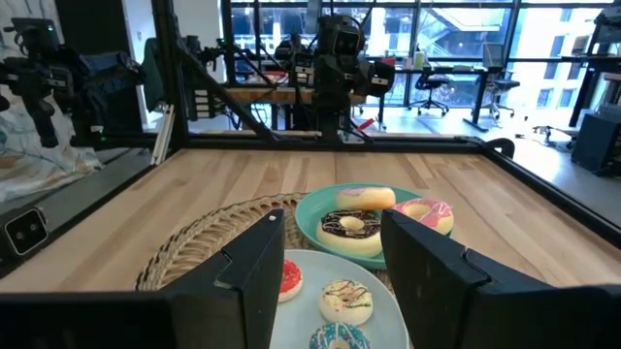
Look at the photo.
Prompt: How far off is the small blue donut seen at 337,333 from the hand's fingertips? In cm, please.
Response: 18.4 cm

Prompt: fingertips to the pink-frosted donut seen at 430,211 under 70 cm?
Response: Yes

Prompt: Would moving the gripper 20 cm in its pointing direction leave it still before the blue plate seen at 317,204?
Response: Yes

